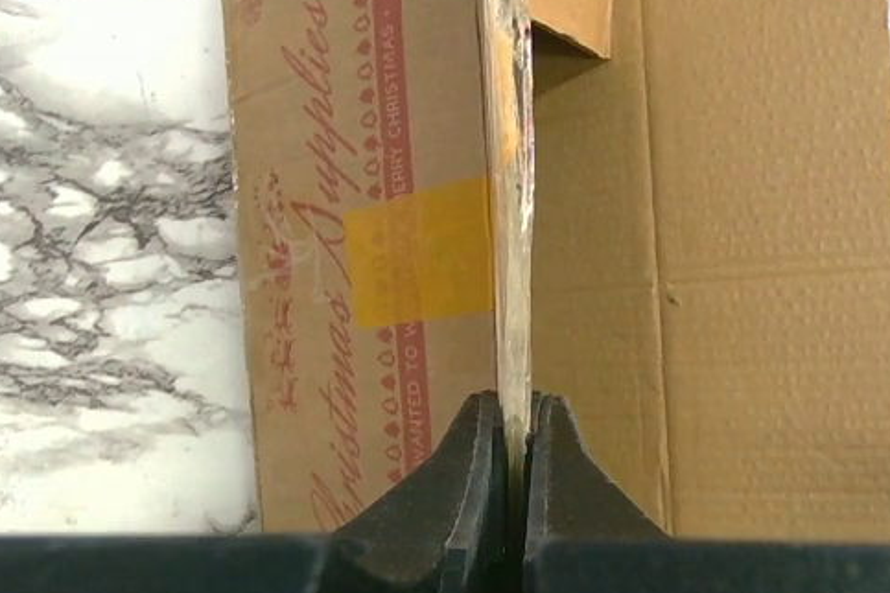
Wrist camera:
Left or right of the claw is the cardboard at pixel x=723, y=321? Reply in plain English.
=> Relative to the end effector, the cardboard at pixel x=723, y=321 falls on the right.
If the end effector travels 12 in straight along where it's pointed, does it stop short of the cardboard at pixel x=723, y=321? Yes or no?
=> No
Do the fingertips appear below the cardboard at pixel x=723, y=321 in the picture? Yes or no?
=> Yes.
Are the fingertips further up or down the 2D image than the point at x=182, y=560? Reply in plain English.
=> The fingertips are further up in the 2D image.
